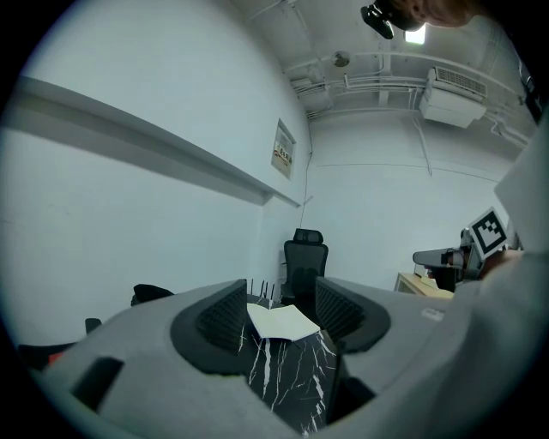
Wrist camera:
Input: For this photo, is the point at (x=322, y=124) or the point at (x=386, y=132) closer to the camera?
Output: The point at (x=386, y=132) is closest.
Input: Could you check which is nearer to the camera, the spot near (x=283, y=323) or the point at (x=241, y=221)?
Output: Closer: the spot near (x=283, y=323)
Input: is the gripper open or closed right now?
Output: the gripper is open.
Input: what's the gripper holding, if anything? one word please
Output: nothing
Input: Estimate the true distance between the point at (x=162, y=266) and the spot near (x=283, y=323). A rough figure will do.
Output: It comes to 67 centimeters.
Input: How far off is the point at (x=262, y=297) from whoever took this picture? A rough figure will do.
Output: About 67 centimeters.
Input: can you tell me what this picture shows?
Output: a fisheye view past two dark gripper fingers toward a black marbled surface with a pale flat item on it, with a black office chair, white walls and a ceiling with exposed pipes behind.
